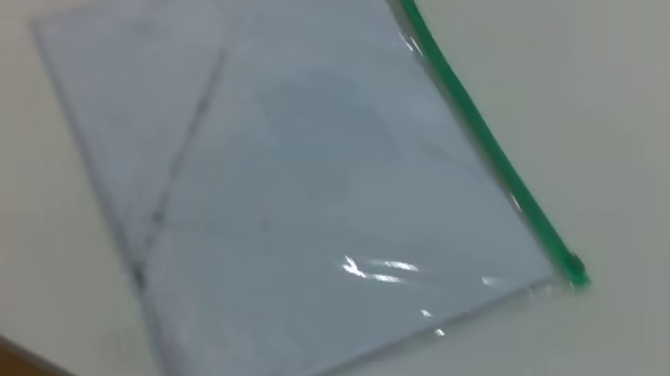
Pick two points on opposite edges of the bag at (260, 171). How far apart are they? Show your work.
Actual span ≈ 23.4 cm
Edges: (113, 233), (463, 87)
Apparent span = √((463 − 113)² + (233 − 87)²) = 379 px
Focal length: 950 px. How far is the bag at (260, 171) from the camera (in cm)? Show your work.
Depth = focal length × actual span / apparent span = 950 × 23.4 / 379 = 58.7 cm
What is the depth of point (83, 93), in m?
0.60
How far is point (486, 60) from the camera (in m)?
0.62
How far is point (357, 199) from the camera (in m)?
0.56
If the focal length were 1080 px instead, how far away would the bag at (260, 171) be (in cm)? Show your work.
Depth = focal length × actual span / apparent span = 1080 × 23.4 / 379 = 66.7 cm
